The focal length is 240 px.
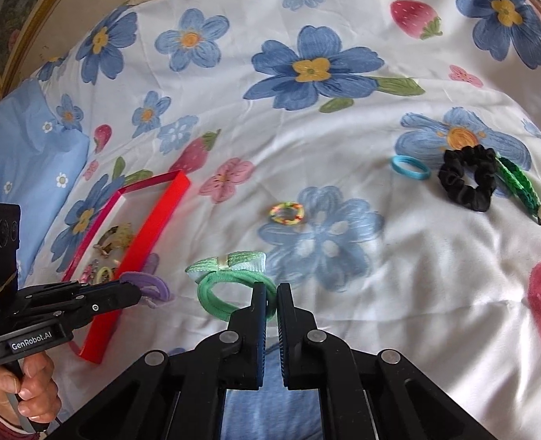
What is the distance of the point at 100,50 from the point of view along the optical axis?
0.415m

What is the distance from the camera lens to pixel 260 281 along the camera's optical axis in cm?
12.7

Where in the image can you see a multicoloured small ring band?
(287, 214)

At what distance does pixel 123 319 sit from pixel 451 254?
314mm

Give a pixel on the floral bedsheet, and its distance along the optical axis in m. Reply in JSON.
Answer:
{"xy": [401, 272], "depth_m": 0.154}

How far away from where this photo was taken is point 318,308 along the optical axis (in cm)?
15.9

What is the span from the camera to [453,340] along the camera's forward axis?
0.334ft

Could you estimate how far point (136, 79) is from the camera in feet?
1.589

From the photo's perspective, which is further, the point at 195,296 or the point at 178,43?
the point at 178,43

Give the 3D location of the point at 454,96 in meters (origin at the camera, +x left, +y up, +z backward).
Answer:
(-0.286, 0.193, -0.256)

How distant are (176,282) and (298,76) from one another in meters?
0.428

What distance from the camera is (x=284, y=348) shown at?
0.247 ft

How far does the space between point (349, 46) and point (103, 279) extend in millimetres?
608

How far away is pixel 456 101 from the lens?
0.250 metres

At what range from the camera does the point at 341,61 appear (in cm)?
38.1

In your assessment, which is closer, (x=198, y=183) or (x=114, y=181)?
(x=198, y=183)

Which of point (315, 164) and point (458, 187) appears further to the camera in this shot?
point (315, 164)

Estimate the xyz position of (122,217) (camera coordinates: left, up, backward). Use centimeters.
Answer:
(26.6, 0.5, -37.7)

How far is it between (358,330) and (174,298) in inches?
6.44
